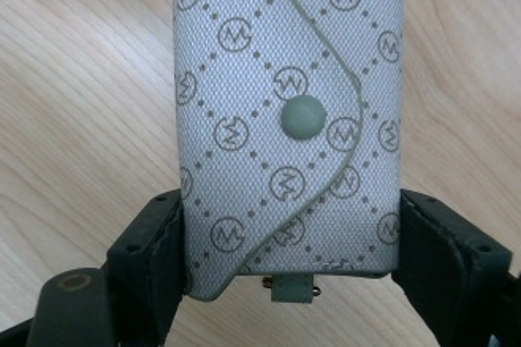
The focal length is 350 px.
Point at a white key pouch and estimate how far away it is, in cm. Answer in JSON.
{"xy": [284, 119], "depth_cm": 7.7}
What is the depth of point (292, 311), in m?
0.173
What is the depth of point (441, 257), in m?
0.073
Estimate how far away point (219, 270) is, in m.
0.082
